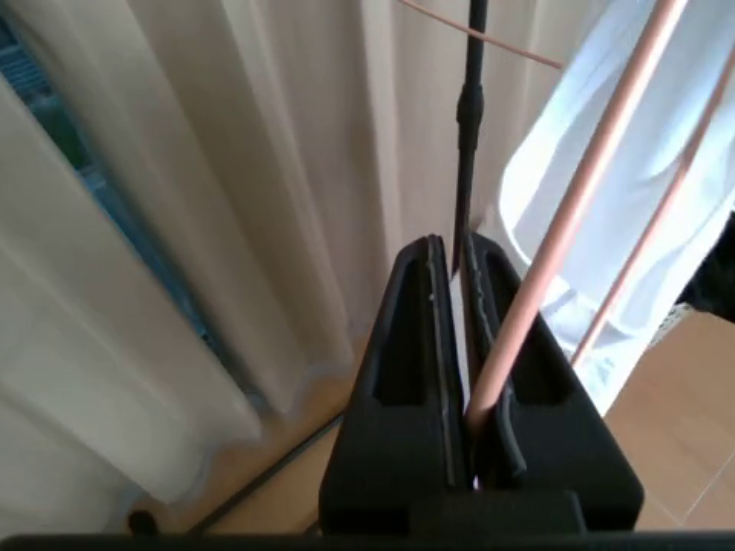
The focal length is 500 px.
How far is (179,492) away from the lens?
117.8 cm

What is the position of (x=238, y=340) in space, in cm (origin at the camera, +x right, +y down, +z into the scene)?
(-26.2, 13.3, 104.2)

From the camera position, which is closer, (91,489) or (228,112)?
(228,112)

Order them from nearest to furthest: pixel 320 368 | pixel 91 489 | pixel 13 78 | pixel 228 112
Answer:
1. pixel 13 78
2. pixel 228 112
3. pixel 91 489
4. pixel 320 368

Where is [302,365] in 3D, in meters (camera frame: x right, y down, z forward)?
(-0.169, 0.236, 1.330)

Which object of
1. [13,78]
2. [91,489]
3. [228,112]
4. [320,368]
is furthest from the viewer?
[320,368]

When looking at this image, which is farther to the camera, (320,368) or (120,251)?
(320,368)

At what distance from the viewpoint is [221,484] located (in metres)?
1.209

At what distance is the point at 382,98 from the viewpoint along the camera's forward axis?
2.764ft

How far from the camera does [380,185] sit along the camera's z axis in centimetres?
99.0

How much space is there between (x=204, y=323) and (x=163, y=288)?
0.158 meters

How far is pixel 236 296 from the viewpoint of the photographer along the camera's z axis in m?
0.982

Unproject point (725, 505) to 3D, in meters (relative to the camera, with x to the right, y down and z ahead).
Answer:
(0.792, 0.513, 1.021)

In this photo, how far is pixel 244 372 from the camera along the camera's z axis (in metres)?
1.145

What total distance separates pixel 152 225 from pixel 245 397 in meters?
0.569

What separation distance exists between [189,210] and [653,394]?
1157mm

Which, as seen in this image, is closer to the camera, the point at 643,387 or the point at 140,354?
the point at 140,354

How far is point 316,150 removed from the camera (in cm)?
90.0

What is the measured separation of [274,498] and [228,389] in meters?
0.292

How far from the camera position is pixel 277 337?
1.181 m

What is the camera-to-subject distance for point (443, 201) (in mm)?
1197

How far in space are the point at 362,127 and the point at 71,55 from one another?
1.470 ft

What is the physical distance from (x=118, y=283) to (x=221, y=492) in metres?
0.655
